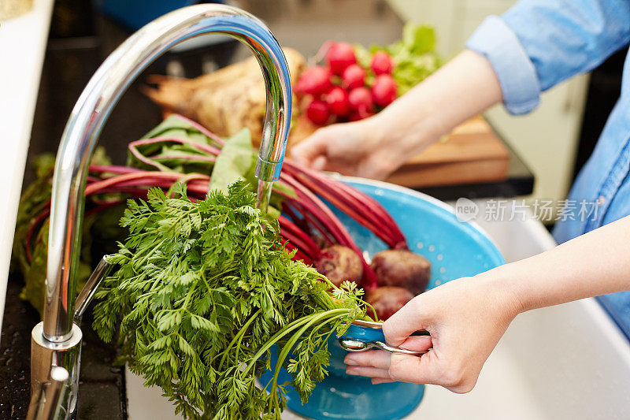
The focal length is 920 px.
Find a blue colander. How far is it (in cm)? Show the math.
Pixel: (445, 265)
Opposite edges: (336, 416), (442, 203)
Size in pixels = sqrt((442 - 336)**2 + (416 - 203)**2) = 238 px
Physical size ~ 23.7 cm
Distance from the camera = focal length * physical size / size in pixels = 920 * 23.7 / 238 = 91.6 cm
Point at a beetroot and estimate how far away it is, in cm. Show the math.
Pixel: (402, 269)
Opposite edges: (372, 261), (430, 276)
Size in pixels = sqrt((430 - 372)**2 + (276 - 261)**2) = 60 px
Physical size ~ 6.0 cm
Distance from the camera = focal length * physical size / size in pixels = 920 * 6.0 / 60 = 92.0 cm
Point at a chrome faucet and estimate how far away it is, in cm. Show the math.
Pixel: (76, 165)
Opposite edges: (29, 417), (224, 7)
Size in pixels = sqrt((224 - 29)**2 + (417 - 7)**2) = 454 px
Physical size ~ 31.0 cm
Distance from the camera = focal length * physical size / size in pixels = 920 * 31.0 / 454 = 62.8 cm
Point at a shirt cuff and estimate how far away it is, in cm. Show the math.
Pixel: (508, 64)
Opposite edges: (484, 20), (531, 109)
Size in pixels = sqrt((531 - 484)**2 + (109 - 20)**2) = 101 px
Physical size ~ 11.0 cm
Distance from the camera = focal length * physical size / size in pixels = 920 * 11.0 / 101 = 100.2 cm
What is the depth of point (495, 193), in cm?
115.4
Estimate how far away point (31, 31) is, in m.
0.97
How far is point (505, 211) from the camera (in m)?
1.09
